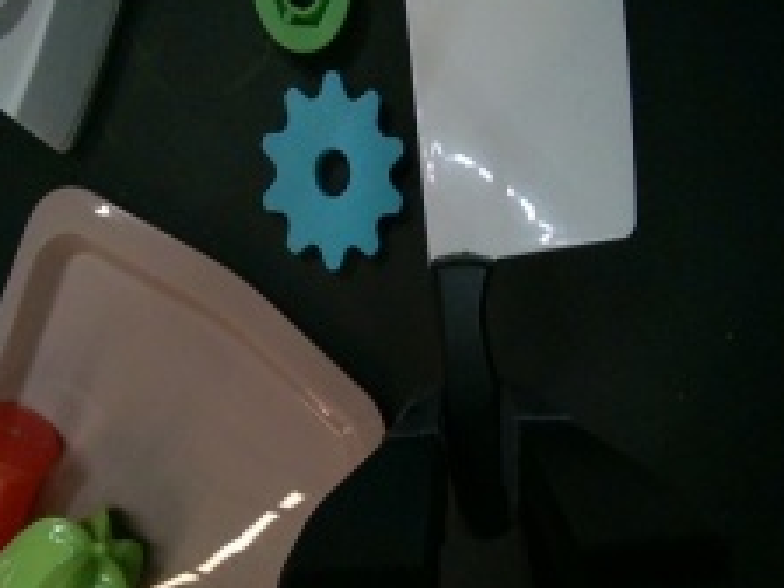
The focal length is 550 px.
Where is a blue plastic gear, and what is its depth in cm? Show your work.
Location: (330, 124)
Edge pixels: (278, 169), (390, 169)
Span in pixels = 390 - 278 = 112 px
Real span: about 4.4 cm
Depth = focal length * real span / span in pixels = 550 * 4.4 / 112 = 21.6 cm
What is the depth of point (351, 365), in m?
0.23
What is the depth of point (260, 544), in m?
0.24
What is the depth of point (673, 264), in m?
0.22
